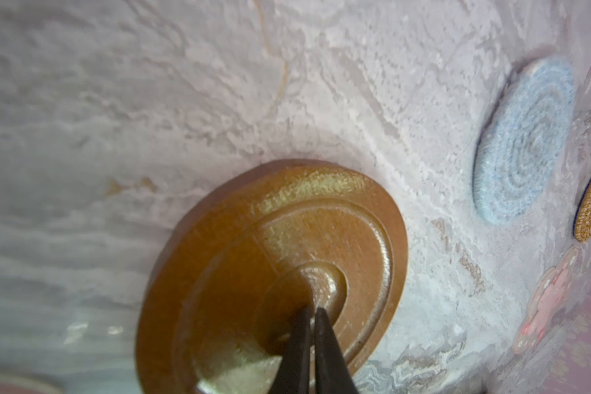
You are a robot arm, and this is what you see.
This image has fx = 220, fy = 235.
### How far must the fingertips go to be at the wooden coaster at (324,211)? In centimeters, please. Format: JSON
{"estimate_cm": 4.7}

